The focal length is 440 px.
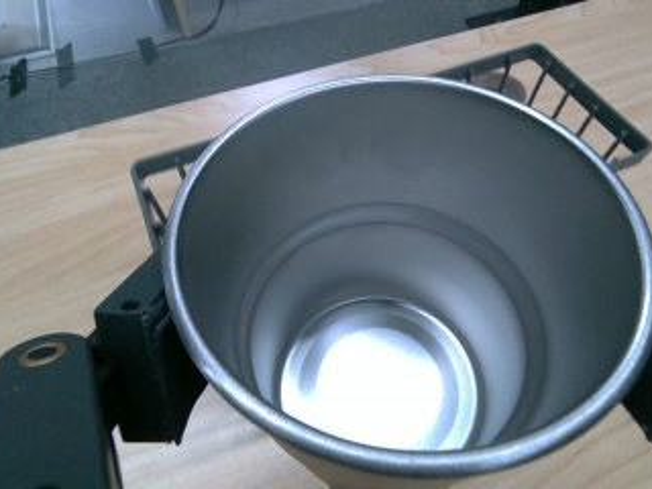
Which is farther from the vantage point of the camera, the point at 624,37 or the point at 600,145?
the point at 624,37

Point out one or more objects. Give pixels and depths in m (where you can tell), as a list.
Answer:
- cup [404,276]
- basket [565,86]: 0.235 m

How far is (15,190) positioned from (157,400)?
0.331m

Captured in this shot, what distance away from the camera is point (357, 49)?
4.689ft

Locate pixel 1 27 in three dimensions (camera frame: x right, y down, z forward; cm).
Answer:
(-107.5, -72.0, 150.9)

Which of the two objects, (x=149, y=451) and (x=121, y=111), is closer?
(x=149, y=451)

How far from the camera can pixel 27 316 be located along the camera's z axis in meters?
0.276

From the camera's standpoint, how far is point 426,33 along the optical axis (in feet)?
4.827

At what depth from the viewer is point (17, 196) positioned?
32.5 centimetres

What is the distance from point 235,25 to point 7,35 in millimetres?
740

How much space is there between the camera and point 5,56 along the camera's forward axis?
4.707 ft

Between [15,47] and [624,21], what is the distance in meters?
1.700

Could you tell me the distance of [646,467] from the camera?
22.2 centimetres

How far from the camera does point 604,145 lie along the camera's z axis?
13.42 inches

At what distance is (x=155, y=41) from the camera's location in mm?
1461

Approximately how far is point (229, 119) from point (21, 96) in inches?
51.46

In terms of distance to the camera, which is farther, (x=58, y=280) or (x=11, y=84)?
(x=11, y=84)

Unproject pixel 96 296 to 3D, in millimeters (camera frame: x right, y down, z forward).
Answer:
(-143, 32, 282)
